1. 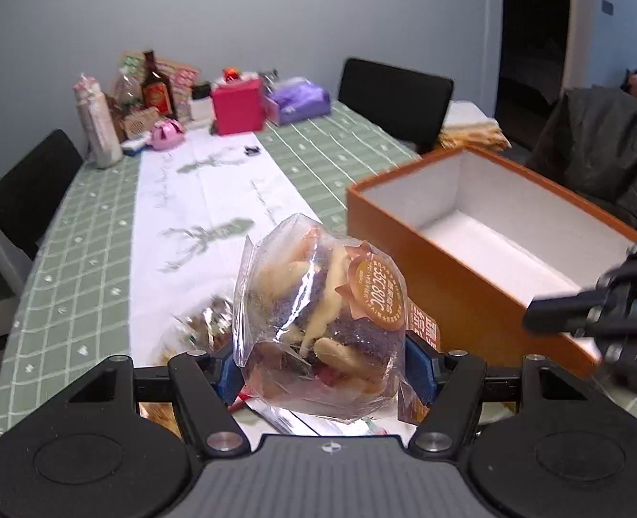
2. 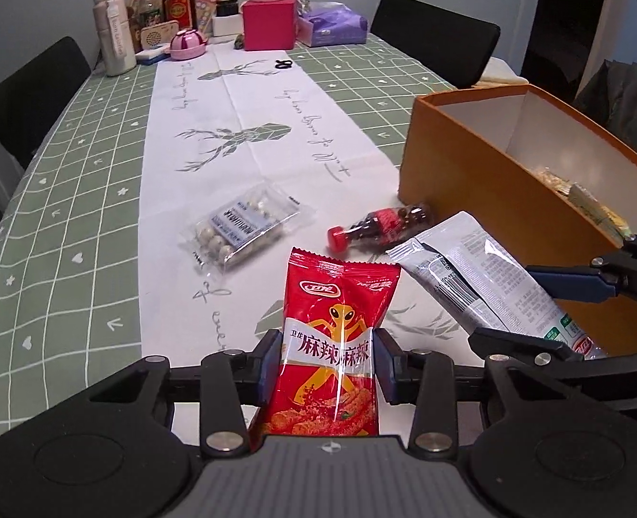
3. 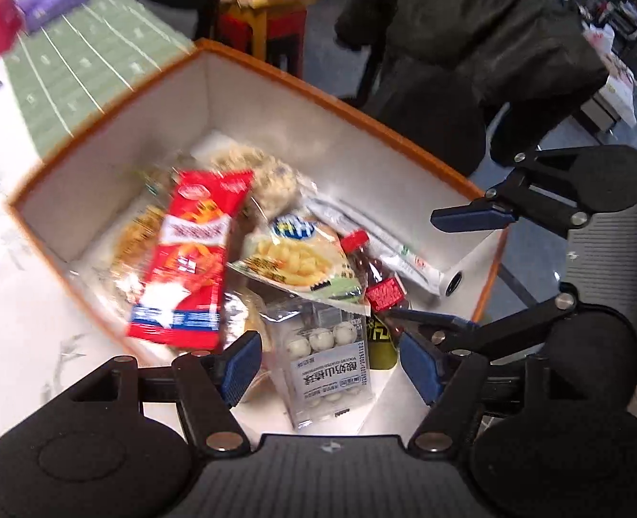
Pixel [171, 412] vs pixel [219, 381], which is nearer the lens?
pixel [219, 381]
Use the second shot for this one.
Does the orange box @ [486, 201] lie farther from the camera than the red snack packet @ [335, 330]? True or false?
true
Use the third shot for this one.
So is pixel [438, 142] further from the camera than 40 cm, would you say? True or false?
true
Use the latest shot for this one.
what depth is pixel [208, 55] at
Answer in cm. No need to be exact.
26
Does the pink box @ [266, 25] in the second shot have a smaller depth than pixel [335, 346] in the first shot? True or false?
false
